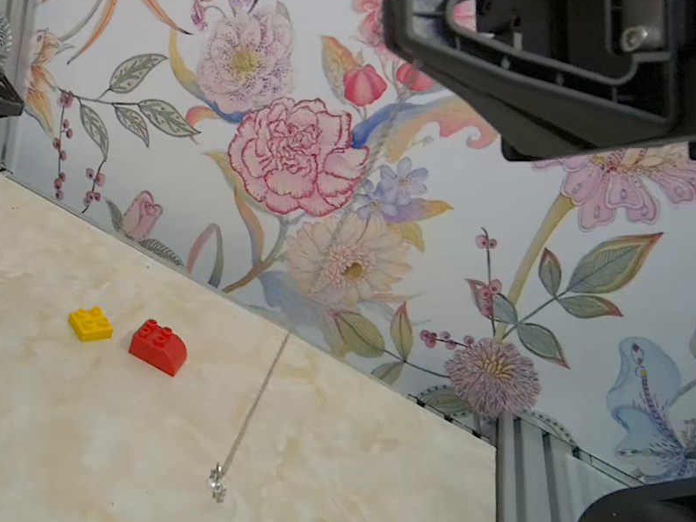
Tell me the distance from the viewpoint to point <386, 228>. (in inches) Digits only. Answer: 27
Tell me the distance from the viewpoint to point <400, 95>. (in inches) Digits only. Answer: 26
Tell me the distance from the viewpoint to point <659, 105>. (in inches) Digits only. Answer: 7
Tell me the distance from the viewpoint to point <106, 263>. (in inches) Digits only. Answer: 24
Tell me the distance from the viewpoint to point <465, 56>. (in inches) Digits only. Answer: 6
